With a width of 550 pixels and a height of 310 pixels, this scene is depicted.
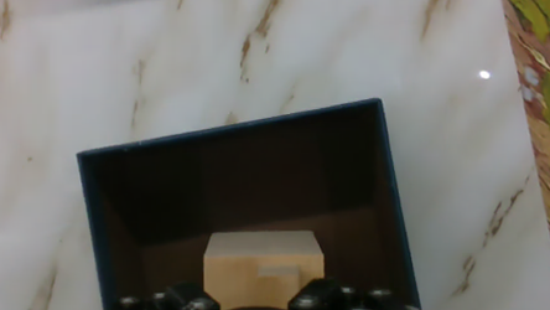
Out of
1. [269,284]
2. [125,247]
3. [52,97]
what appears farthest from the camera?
[52,97]

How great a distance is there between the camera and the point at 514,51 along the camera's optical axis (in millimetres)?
331

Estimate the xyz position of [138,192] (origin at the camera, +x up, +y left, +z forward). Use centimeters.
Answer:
(-2.2, 8.0, 32.8)

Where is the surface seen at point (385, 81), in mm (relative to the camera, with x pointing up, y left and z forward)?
(44, -65, 330)

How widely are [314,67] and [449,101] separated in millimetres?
82

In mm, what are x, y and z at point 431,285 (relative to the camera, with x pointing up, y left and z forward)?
(-77, -92, 337)

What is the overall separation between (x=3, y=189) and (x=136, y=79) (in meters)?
0.102

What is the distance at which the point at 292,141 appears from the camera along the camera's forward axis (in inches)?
12.91

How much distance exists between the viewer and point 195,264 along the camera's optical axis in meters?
0.332

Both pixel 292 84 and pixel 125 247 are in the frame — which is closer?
pixel 125 247

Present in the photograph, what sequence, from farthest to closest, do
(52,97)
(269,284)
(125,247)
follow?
(52,97) > (125,247) > (269,284)

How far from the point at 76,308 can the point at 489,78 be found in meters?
0.279

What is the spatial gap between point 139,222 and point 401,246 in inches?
6.03

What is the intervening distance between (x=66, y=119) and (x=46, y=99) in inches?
0.65

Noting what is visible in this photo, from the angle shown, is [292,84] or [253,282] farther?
[292,84]

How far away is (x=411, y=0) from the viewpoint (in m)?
0.328

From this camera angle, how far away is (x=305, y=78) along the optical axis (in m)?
0.330

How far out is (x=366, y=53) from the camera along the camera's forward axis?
32.9 centimetres

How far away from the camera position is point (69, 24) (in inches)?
12.84

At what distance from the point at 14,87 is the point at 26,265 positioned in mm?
106

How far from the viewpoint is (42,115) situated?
1.079ft

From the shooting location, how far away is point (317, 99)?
33.1 centimetres

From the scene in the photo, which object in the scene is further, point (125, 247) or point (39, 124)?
point (39, 124)
